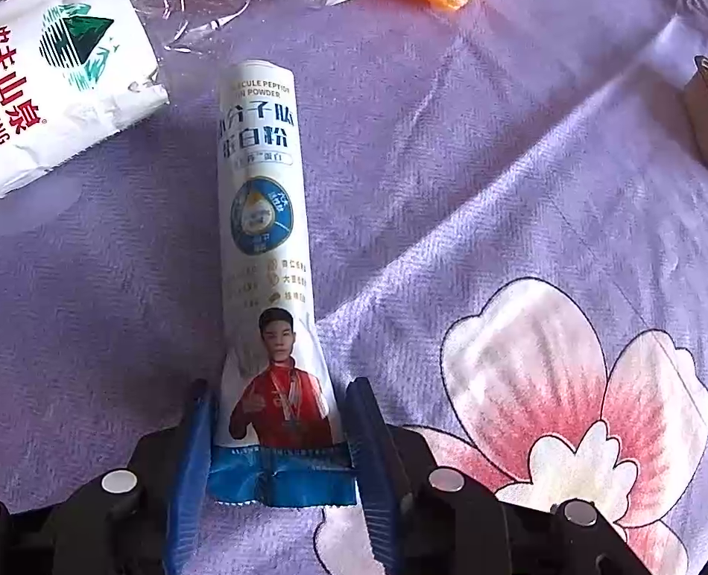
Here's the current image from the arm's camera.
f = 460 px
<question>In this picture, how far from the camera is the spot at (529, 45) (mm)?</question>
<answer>185 millimeters.</answer>
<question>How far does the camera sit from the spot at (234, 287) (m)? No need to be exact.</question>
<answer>0.11 meters.</answer>
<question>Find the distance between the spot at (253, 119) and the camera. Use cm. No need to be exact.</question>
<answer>12 centimeters.</answer>
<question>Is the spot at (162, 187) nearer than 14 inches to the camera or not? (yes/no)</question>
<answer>Yes.</answer>
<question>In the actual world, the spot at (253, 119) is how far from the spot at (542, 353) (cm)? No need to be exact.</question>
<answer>11 centimeters.</answer>
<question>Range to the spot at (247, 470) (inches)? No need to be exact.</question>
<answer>4 inches.</answer>
